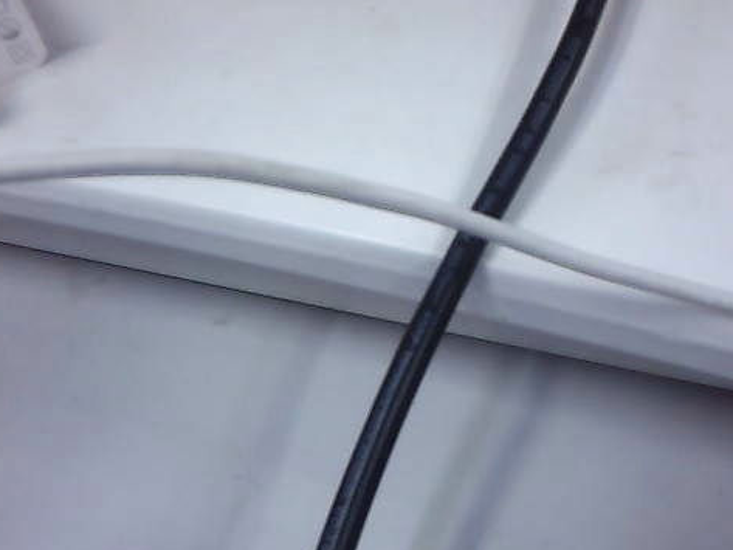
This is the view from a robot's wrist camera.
3D distance between pixel (301, 499) and pixel (684, 316)	8.8cm
pixel (313, 279) distance from pixel (337, 524)	6.8cm
sensor-to-pixel (301, 499) distance	15.5cm
foreground pick, pixel (684, 316) vs pixel (313, 279)	pixel (684, 316)
pixel (380, 147) behind pixel (337, 524) (depth)	5.8cm
Distance (pixel (301, 237), pixel (380, 147))	2.9cm
pixel (628, 219) distance from lens	14.3cm
lens-to-pixel (301, 237) distance	15.0cm
